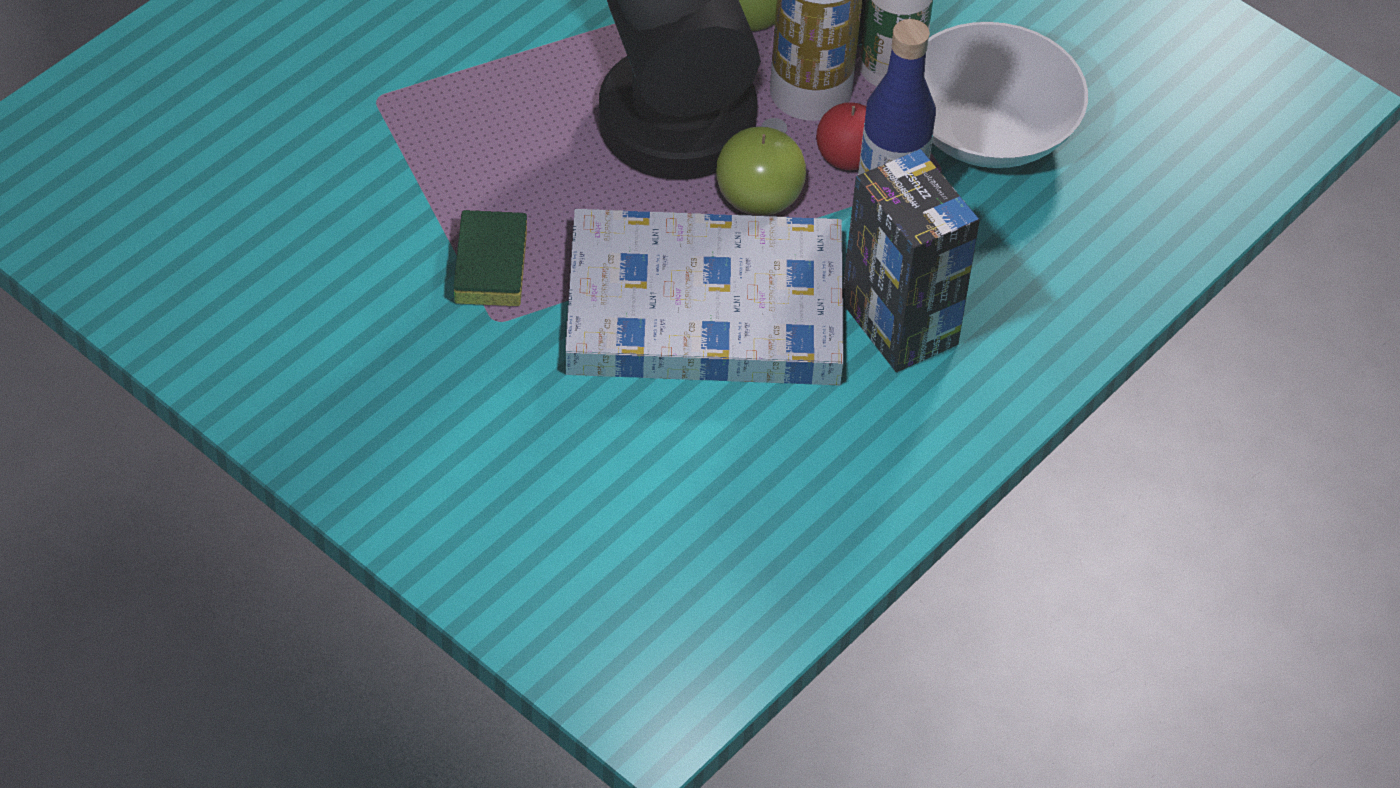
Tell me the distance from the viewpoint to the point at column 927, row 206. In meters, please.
2.39 metres.
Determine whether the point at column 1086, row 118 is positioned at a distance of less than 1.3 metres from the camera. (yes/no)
No.
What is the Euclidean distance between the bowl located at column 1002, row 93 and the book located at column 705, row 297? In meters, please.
0.39 metres.
